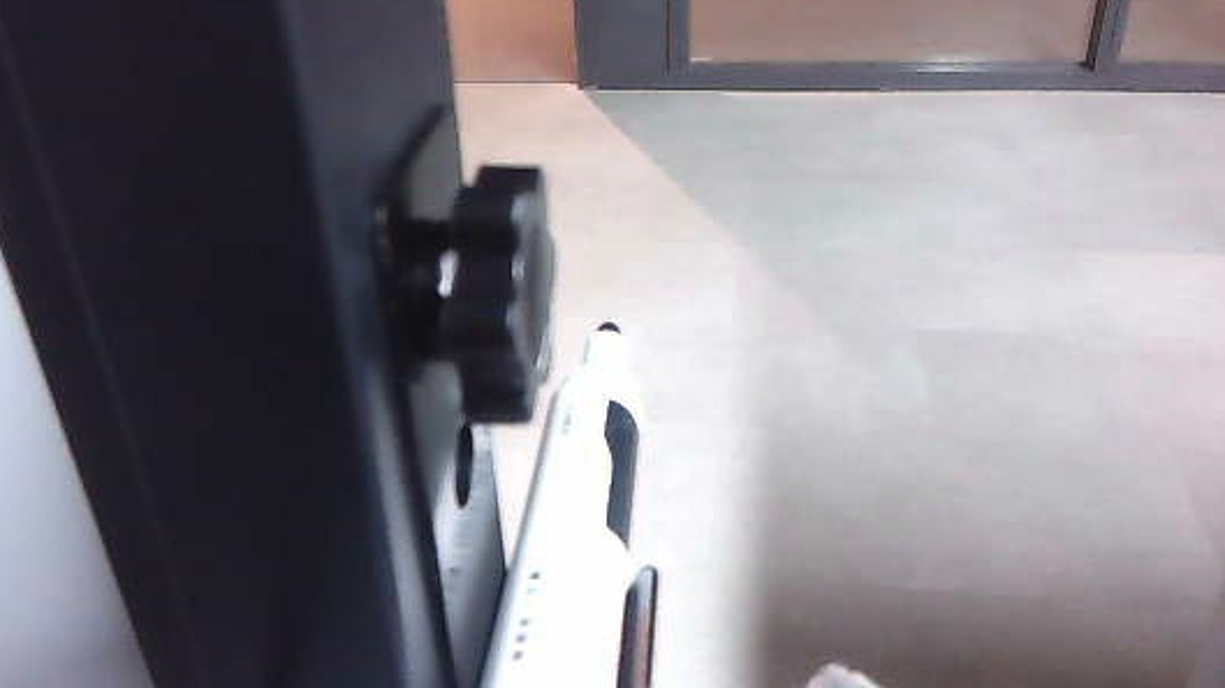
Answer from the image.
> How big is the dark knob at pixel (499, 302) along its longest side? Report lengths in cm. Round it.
2 centimetres
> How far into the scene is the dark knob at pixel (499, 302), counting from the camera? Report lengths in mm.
88 millimetres
